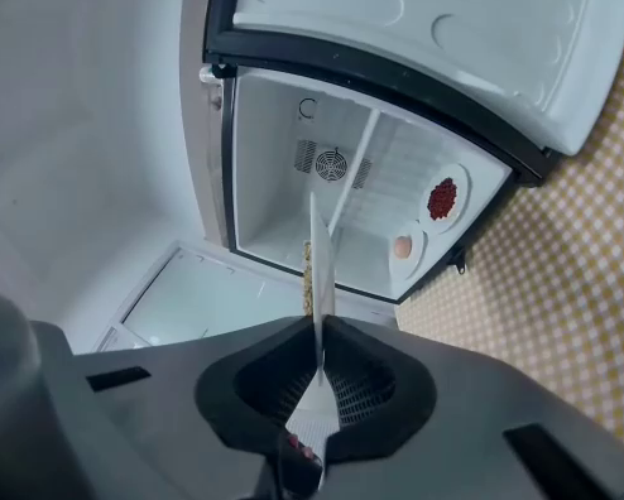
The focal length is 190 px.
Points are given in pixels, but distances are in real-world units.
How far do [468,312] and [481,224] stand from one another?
0.535 feet

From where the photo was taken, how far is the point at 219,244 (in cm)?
203.7

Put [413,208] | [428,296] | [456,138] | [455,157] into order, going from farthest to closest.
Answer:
1. [413,208]
2. [428,296]
3. [455,157]
4. [456,138]

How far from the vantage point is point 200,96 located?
3.250ft

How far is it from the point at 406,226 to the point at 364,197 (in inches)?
5.53

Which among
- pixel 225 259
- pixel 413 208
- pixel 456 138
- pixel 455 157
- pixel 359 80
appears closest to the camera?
pixel 359 80

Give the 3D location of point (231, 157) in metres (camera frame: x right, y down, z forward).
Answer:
(-0.135, -0.151, 0.282)

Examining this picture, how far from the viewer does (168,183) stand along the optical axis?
1.479 m

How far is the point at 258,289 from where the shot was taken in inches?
68.14

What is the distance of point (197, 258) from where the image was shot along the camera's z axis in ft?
5.857

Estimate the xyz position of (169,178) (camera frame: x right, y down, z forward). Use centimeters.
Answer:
(-129.2, -60.7, 143.1)

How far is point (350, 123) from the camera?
370 millimetres

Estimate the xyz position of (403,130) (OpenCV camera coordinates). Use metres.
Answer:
(0.208, -0.269, 0.353)

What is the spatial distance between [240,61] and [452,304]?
522 mm

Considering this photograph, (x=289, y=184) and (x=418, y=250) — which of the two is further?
(x=289, y=184)

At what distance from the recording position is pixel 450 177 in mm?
316

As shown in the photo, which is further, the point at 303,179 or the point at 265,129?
the point at 303,179

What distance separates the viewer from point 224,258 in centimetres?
180.4

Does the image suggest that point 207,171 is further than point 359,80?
Yes

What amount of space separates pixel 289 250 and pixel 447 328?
0.399 metres

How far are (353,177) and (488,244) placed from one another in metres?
0.281

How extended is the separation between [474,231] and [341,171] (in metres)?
0.331

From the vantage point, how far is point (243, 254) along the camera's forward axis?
472mm
